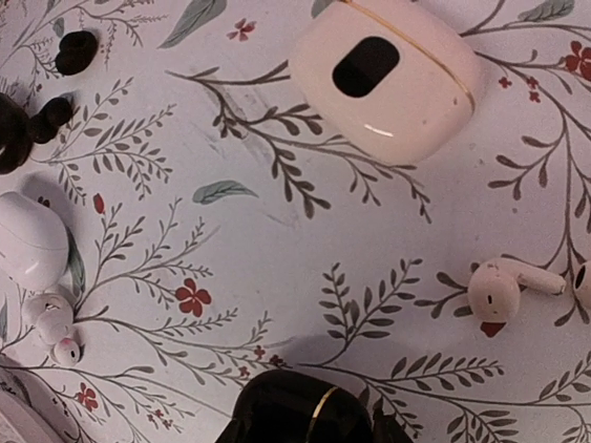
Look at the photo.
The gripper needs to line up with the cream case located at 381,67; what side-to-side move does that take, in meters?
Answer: 0.018 m right
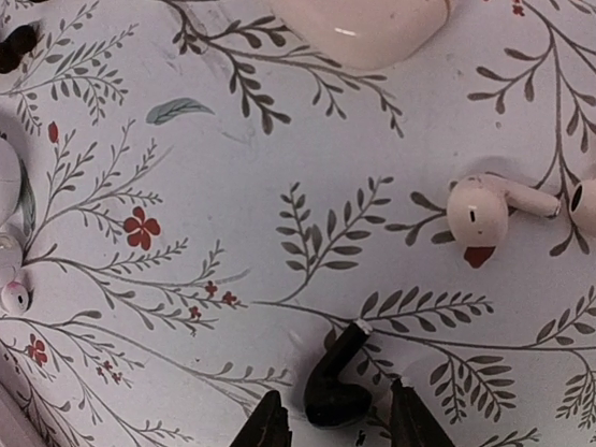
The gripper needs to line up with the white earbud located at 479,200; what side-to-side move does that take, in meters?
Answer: 0.032 m right
